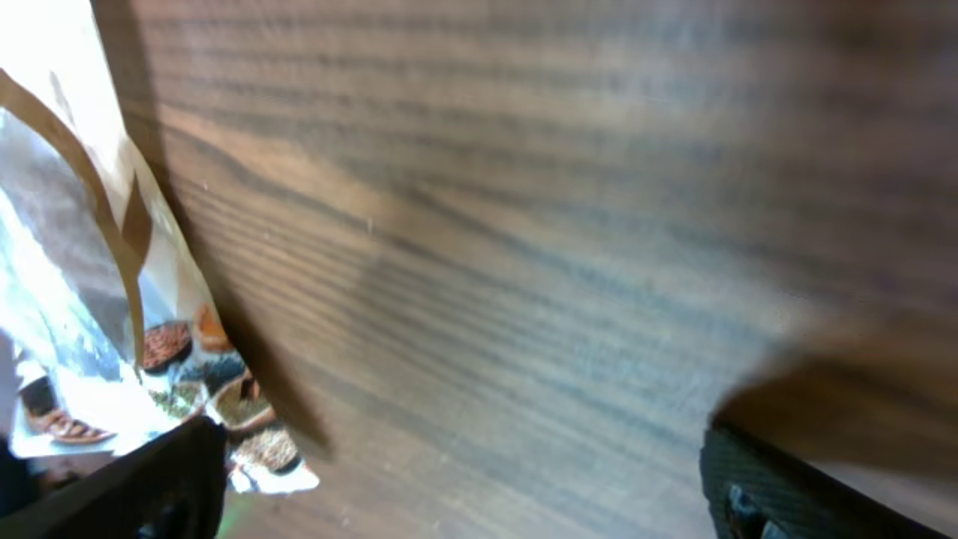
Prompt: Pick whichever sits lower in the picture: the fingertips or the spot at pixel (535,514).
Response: The spot at pixel (535,514).

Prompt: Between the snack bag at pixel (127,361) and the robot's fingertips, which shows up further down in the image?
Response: The robot's fingertips.

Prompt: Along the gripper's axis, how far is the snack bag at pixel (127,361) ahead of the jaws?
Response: 3.8 cm.

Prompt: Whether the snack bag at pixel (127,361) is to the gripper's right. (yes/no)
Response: no

